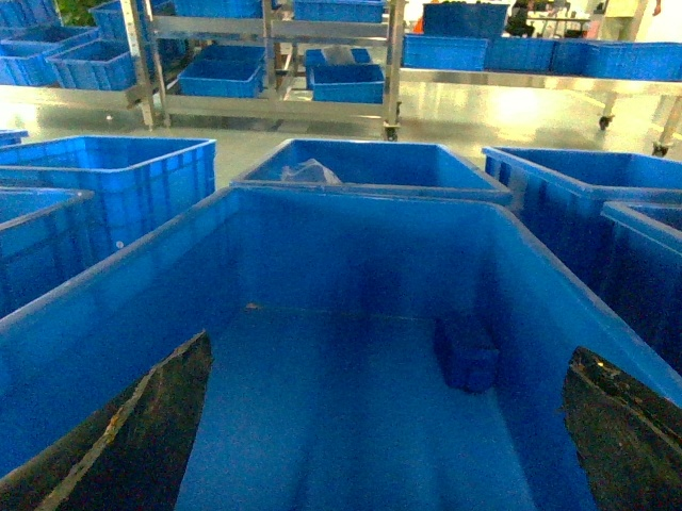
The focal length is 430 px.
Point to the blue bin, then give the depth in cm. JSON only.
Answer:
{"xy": [95, 318], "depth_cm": 26.0}

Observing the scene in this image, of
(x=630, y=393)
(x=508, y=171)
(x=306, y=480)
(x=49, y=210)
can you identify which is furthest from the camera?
(x=508, y=171)

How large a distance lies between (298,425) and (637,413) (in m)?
0.336

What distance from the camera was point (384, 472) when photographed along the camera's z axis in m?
0.334

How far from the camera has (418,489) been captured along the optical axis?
12.57 inches

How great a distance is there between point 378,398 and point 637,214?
1.086ft

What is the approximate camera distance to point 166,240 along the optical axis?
0.350 metres

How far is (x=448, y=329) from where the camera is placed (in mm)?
437

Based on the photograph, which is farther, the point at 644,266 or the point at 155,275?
the point at 644,266

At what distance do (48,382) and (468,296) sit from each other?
1.327 ft

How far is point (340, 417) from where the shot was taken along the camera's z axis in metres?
0.386

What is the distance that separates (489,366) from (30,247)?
434mm

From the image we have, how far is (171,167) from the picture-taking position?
2.410 ft

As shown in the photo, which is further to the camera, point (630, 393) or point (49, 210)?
point (49, 210)

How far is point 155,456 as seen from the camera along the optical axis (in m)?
0.079

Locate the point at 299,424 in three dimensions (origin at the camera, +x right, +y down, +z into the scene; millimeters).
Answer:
(-45, 139, 377)

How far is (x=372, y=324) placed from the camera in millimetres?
516

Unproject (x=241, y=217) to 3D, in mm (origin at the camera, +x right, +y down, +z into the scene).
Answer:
(-130, -57, 511)
